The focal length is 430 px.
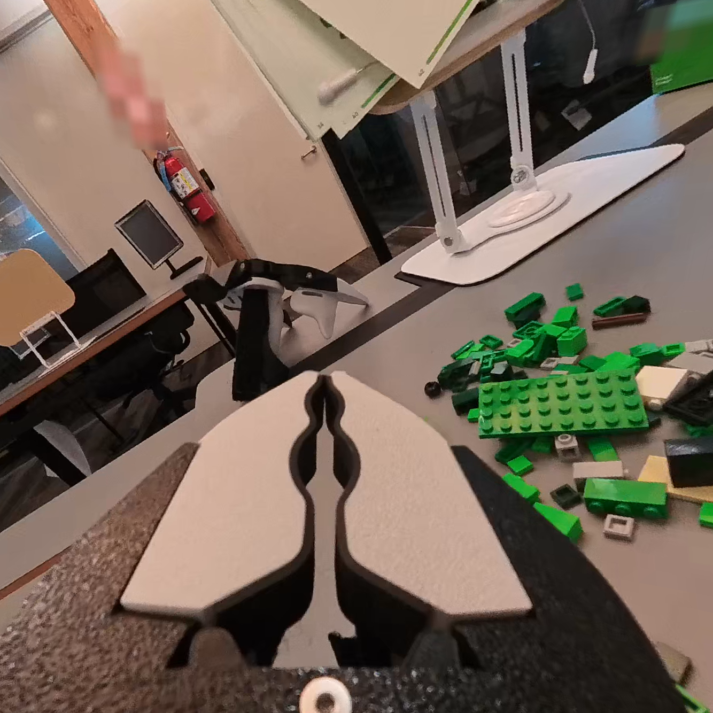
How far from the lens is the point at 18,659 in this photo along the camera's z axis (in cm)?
4.8

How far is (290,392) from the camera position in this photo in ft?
0.368

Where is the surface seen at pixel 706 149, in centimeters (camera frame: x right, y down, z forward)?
(27.9, -16.0, 40.3)

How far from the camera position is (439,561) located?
6.8 centimetres

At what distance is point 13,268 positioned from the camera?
4.717 ft

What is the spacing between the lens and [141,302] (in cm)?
193.6

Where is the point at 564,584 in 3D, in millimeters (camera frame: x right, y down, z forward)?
(32, 36, 66)

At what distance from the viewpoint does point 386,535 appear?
7.2 cm

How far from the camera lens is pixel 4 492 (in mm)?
3215

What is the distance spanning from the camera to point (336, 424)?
102mm

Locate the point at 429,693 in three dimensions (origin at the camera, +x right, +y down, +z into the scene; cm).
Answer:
(0.8, 4.0, 4.7)

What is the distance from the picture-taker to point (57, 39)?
2.952 metres
